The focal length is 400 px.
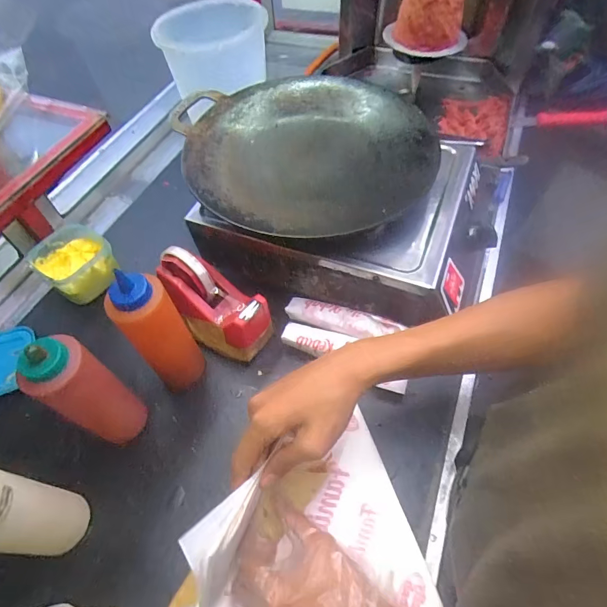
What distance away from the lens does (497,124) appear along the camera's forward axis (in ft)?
2.163

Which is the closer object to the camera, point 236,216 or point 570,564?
point 570,564

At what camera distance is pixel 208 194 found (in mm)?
481

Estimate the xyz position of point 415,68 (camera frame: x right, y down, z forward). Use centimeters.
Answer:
(22.0, -46.2, 78.3)

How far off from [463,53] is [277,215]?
1.927 feet

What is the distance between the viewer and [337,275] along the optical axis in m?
0.496

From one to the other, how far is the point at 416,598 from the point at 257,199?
1.467ft

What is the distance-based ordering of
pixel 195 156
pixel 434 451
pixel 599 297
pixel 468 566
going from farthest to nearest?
1. pixel 195 156
2. pixel 434 451
3. pixel 599 297
4. pixel 468 566

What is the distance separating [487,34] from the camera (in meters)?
0.755

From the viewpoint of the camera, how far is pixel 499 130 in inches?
25.60

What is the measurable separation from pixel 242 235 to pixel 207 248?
0.068 metres

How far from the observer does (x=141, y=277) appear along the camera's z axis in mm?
384

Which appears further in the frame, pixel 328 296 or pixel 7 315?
pixel 7 315

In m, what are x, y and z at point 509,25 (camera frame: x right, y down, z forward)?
(0.391, -0.529, 0.761)

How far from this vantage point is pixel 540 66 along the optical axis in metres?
0.729

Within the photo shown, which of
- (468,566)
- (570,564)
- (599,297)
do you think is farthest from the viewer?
(599,297)

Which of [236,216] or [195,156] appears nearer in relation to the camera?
[236,216]

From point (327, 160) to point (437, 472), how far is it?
403 mm

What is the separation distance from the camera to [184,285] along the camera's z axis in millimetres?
497

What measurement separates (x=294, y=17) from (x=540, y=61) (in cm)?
57.7

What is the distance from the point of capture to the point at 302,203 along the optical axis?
1.601 ft

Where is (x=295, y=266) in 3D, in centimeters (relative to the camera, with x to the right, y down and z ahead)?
(-1.1, -4.8, 51.7)

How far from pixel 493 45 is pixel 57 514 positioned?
1008 millimetres
